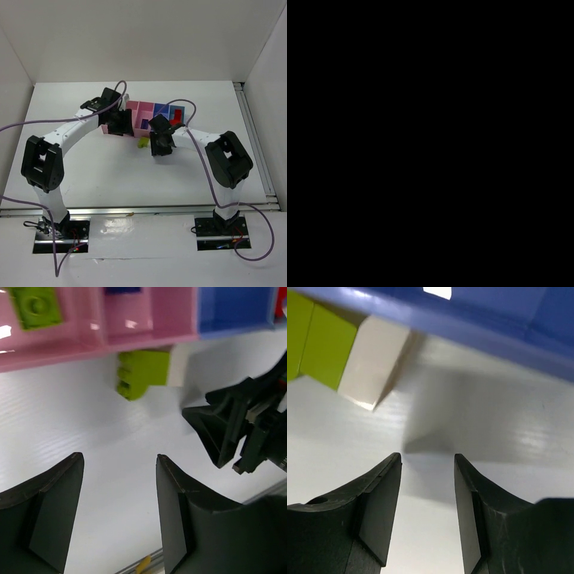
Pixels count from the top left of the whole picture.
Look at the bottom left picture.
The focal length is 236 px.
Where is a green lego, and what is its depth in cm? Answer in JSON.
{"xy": [34, 306], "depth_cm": 17.7}
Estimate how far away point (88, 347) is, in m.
0.174
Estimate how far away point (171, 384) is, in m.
0.235
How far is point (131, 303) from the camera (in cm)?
21.9
